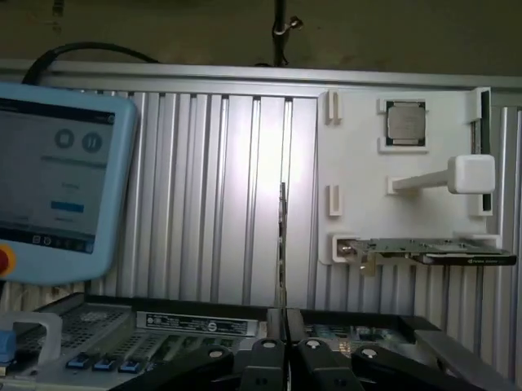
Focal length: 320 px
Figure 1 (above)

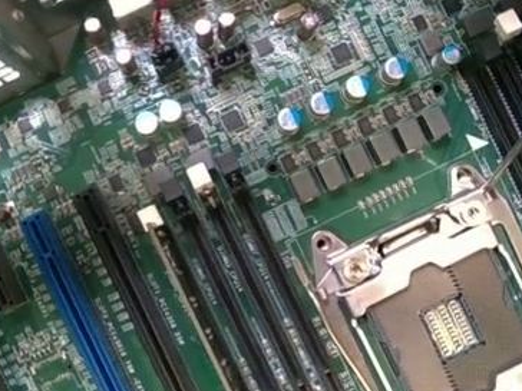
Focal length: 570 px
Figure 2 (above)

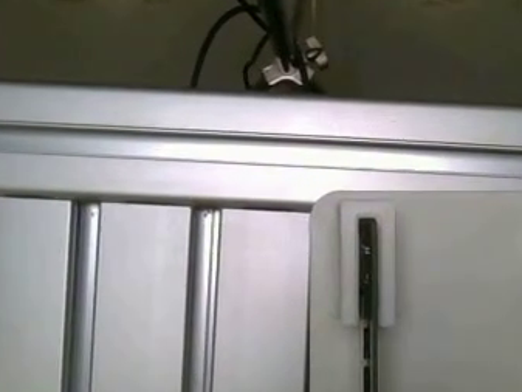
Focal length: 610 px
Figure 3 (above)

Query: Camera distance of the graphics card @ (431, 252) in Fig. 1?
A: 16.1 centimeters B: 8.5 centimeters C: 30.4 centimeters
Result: C
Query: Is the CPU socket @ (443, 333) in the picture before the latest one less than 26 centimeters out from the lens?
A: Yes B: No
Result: A
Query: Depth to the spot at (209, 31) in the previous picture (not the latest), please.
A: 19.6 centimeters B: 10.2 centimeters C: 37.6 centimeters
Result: A
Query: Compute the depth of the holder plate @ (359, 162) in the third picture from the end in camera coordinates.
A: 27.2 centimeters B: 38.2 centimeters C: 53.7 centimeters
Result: B
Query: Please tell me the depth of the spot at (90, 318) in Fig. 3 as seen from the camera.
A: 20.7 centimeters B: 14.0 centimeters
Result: A
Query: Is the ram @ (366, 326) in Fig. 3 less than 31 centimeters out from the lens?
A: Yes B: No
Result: A
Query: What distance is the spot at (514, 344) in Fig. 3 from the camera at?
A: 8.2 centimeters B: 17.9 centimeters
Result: B
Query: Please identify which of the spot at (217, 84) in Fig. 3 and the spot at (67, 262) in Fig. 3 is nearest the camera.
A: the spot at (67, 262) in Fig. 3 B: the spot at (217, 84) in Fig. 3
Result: A
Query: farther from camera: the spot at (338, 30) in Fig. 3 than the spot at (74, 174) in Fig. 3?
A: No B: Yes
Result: B
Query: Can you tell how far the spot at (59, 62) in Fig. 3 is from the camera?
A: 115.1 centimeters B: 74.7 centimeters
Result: A
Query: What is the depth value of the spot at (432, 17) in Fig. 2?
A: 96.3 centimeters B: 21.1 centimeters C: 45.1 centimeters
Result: B
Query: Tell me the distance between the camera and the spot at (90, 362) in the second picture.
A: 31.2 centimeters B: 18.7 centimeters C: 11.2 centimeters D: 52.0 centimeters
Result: B
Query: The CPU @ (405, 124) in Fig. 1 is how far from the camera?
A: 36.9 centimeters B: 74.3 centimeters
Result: A
